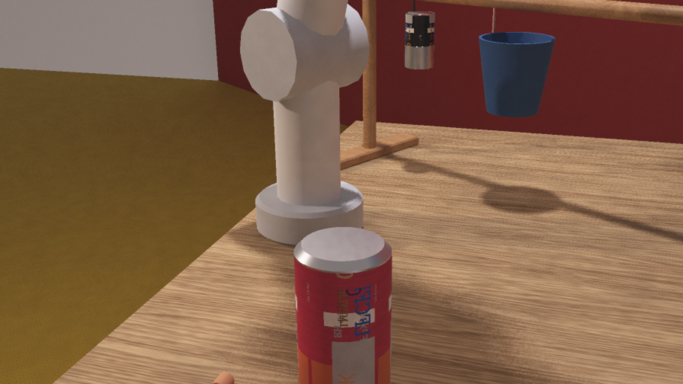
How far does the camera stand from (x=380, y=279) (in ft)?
1.334

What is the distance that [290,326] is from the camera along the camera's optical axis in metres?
0.600

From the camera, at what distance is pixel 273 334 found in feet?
1.936

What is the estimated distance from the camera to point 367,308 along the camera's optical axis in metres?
0.406

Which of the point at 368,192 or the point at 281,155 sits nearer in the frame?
the point at 281,155

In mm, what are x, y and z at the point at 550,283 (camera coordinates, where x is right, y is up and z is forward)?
(178, -78, 661)

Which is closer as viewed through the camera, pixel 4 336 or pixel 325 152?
pixel 325 152

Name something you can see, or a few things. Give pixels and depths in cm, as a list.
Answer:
- cup (514, 72): 76.7 cm
- battery (419, 40): 87.0 cm

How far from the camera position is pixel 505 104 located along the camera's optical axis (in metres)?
0.786

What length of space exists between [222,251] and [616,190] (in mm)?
446

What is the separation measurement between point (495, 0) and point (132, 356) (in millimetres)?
501

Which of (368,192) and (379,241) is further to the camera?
(368,192)

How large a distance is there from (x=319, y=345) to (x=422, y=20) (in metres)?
0.534

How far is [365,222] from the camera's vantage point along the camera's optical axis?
792 mm

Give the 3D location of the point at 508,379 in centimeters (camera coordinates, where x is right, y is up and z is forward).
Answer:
(11.4, -12.8, 53.0)

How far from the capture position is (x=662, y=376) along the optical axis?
0.531 m

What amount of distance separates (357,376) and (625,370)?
0.223 m

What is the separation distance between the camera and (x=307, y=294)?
0.409m
